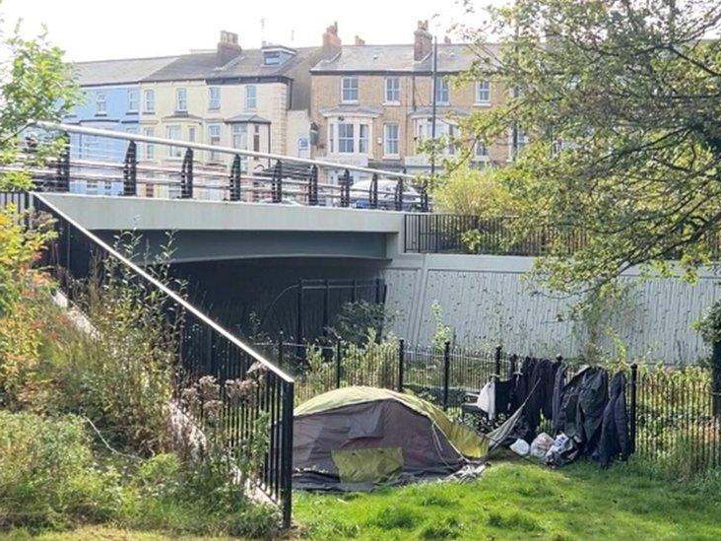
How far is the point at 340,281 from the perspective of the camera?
29.4m

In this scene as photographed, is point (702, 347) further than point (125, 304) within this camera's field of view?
Yes

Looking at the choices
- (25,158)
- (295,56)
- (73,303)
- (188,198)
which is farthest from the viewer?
(295,56)

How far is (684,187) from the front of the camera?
15.2 metres

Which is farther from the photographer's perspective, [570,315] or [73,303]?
[570,315]

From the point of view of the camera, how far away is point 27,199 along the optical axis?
14602 millimetres

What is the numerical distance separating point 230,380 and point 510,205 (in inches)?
502

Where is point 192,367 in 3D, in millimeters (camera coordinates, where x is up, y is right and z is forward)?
(-926, -1611, 11043)

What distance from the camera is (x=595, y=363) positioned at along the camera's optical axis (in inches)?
855

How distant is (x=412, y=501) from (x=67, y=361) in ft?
11.7

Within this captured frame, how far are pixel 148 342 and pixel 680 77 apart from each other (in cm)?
785

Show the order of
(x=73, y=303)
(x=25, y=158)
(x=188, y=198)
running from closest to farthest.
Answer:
(x=25, y=158) < (x=73, y=303) < (x=188, y=198)

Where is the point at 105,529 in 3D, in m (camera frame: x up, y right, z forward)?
(-1.82, -1.79, 8.11)

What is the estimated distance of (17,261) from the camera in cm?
1123

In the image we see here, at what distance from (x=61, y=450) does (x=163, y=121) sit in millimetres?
63889

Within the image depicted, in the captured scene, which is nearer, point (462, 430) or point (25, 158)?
point (25, 158)

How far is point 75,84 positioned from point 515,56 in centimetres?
881

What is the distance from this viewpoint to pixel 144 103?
7160 centimetres

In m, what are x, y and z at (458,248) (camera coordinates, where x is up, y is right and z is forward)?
(0.60, 2.73, 31.93)

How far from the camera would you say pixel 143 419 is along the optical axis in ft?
33.1

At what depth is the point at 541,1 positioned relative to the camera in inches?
624

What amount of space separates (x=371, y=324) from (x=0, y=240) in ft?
60.4

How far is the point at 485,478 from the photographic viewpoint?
12901 mm
